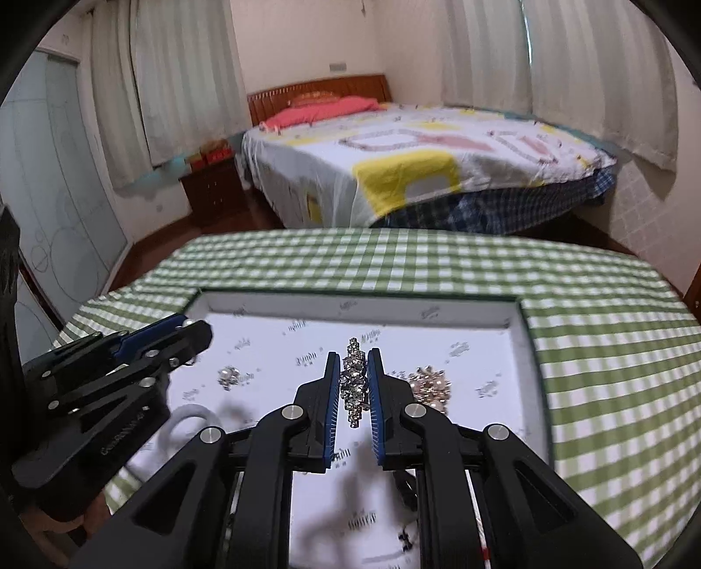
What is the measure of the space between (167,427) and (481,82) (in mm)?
2065

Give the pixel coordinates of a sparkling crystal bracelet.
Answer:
(354, 384)

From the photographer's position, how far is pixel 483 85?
3.925 ft

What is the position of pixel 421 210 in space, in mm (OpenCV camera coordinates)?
(123, -153, 470)

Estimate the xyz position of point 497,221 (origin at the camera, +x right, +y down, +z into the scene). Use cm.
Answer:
(34.9, -17.5, 57.3)

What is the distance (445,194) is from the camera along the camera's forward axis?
0.472 meters

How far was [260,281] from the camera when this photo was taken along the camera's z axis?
1.161 ft

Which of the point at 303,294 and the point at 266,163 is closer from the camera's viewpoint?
the point at 303,294

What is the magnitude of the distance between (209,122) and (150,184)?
75.5cm

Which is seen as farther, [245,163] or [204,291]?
[245,163]

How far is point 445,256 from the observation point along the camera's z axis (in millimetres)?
338

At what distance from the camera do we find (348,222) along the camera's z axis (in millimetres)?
452

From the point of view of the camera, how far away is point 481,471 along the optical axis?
60mm

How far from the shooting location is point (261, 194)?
7.196 feet

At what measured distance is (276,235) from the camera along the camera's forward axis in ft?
1.500

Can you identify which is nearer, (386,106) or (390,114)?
(390,114)

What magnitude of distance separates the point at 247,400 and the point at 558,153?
1152mm

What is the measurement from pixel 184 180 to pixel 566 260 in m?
2.215
